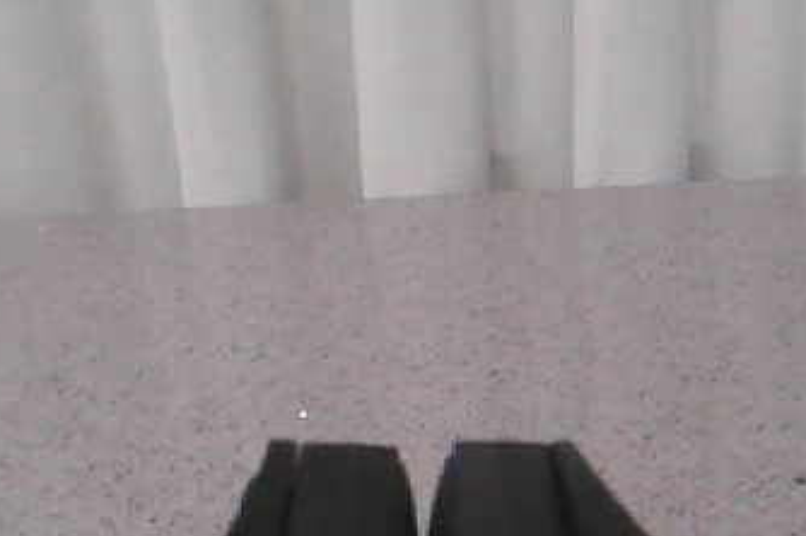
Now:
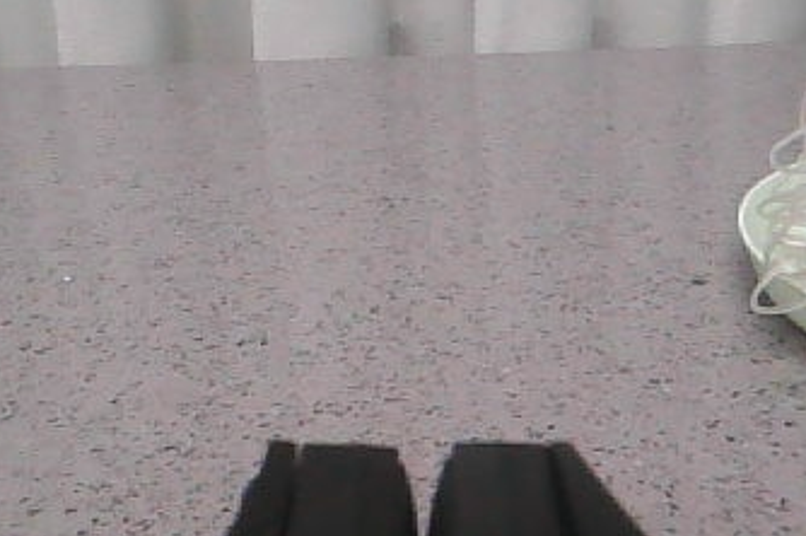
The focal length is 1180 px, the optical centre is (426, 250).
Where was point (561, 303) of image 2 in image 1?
[669, 504]
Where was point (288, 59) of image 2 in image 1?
[395, 196]
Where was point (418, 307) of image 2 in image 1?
hidden
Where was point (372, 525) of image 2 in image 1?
on the gripper
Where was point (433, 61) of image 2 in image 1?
[533, 196]
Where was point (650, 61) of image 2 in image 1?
[746, 197]
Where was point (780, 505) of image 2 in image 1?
out of view
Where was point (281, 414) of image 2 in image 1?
out of view
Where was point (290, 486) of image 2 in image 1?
on the gripper
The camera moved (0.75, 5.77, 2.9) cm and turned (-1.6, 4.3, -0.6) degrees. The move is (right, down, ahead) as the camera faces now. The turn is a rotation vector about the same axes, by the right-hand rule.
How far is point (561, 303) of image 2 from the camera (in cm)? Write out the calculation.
Match in image 1: (669, 504)
Lens distortion: small
Corrected for the turn = (669, 504) rotated by (1.6, -4.3, 0.6) degrees = (574, 469)
Parallax in y = 469 − 303 = 166 px
Pixels from centre = 469 − 250 = 219 px
Depth = (focal length × move down − pixels from centre × move ahead) / parallax = (1180 × 5.77 − 219 × 2.9) / 166 = (6808.6 − 635.1) / 166 = 6173.5 / 166 = 37.2 cm
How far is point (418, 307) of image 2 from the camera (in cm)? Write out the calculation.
Match in image 1: hidden, so can't triangulate
Depth by eye ≈ 37.7 cm
